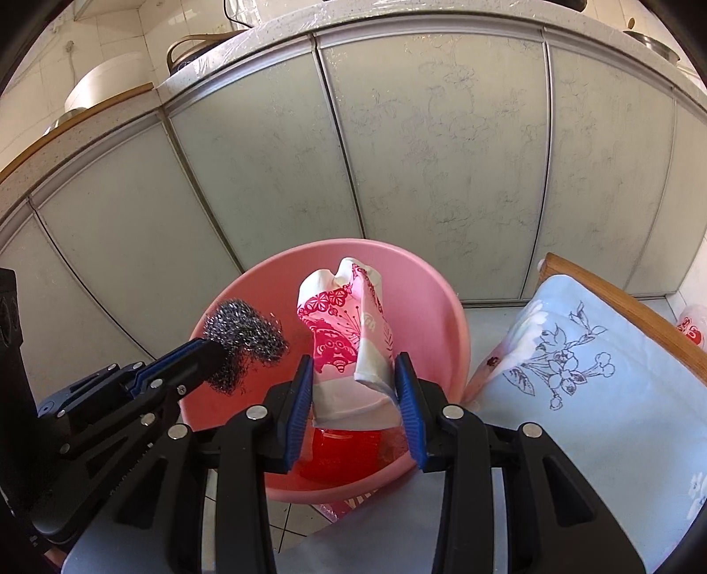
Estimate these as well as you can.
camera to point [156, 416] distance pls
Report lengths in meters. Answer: Approximately 0.077 m
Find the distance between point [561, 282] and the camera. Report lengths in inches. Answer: Approximately 6.6 in
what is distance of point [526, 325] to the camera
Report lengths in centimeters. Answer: Approximately 16.0 cm
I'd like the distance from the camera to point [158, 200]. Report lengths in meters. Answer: Approximately 0.450 m
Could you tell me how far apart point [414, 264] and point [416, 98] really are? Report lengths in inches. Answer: Approximately 13.4 in
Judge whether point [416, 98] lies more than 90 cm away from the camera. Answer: Nope
